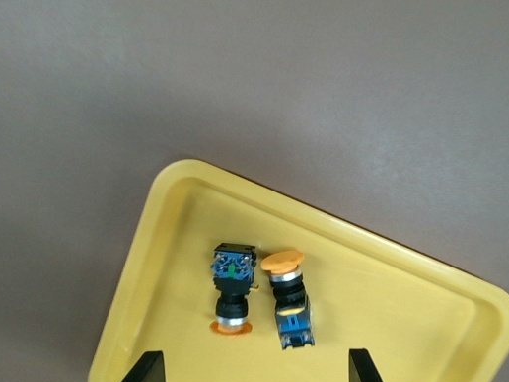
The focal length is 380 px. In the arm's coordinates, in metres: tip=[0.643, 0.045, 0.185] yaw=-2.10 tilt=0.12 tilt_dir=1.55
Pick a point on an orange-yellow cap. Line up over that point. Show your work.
Orange-yellow cap: at (282, 263)
Spot straight below the gripper: (285, 262)
Offset right in the image ≈ -0.002 m
Offset up in the image ≈ 0.000 m
Image right, in the arm's axes = (cos(yaw), sin(yaw)) = (cos(-2.10), sin(-2.10)) = (-0.505, -0.863)
Image up, in the arm's axes = (-sin(yaw), cos(yaw)) = (0.863, -0.505)
Move = offset right * image right + offset up * image up = -0.002 * (-0.505, -0.863) + 0.000 * (0.863, -0.505) = (0.001, 0.002) m
Goal = tip + move = (0.643, 0.045) + (0.001, 0.002) = (0.644, 0.047) m
Distance to move = sqrt(0.001^2 + 0.002^2) = 0.002 m
Lined up already (within 0.02 m)? 0.002 < 0.02, so yes
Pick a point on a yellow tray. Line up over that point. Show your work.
Yellow tray: at (438, 329)
Spot straight below the gripper: (285, 262)
Offset right in the image ≈ 0.137 m
Offset up in the image ≈ -0.072 m
Image right, in the arm's axes = (cos(yaw), sin(yaw)) = (cos(-2.10), sin(-2.10)) = (-0.505, -0.863)
Image up, in the arm's axes = (-sin(yaw), cos(yaw)) = (0.863, -0.505)
Move = offset right * image right + offset up * image up = 0.137 * (-0.505, -0.863) + (-0.072) * (0.863, -0.505) = (-0.131, -0.082) m
Goal = tip + move = (0.643, 0.045) + (-0.131, -0.082) = (0.512, -0.037) m
Distance to move = sqrt((-0.131)^2 + (-0.082)^2) = 0.155 m
Lined up already (within 0.02 m)? 0.155 >= 0.02, so no
